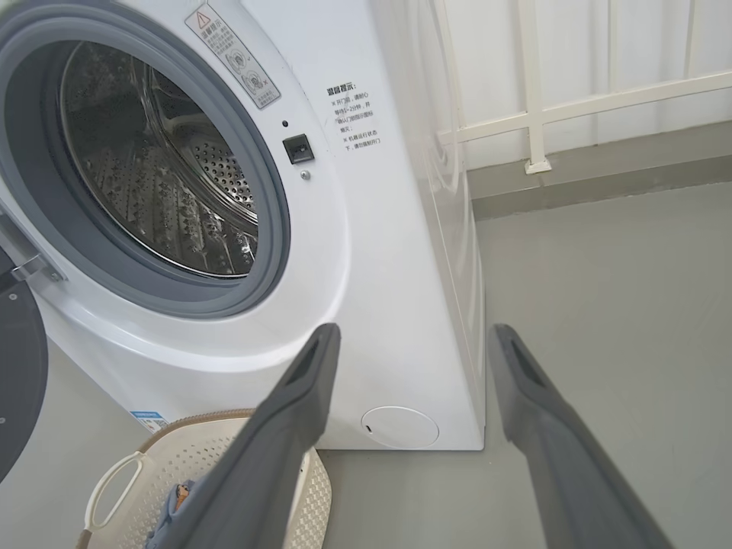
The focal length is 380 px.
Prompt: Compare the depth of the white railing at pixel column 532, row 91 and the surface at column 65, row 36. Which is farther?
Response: The white railing at pixel column 532, row 91

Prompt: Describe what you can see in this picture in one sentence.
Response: A white front-loading washing machine stands with its door open on a grey floor, with a cream laundry basket holding some blue cloth in front of it and a white railing behind.

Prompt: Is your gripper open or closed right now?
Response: Your gripper is open.

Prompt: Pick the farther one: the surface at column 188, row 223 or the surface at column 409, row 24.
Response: The surface at column 188, row 223

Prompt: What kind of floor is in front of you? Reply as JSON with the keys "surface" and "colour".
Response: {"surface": "smooth floor", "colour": "grey"}

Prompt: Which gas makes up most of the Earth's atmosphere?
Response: Nitrogen makes up most of the Earth's atmosphere.

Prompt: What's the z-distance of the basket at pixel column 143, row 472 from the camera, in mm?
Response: 553 mm

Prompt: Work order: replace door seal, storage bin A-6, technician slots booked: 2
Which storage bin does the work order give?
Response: The work order gives storage bin A-6.

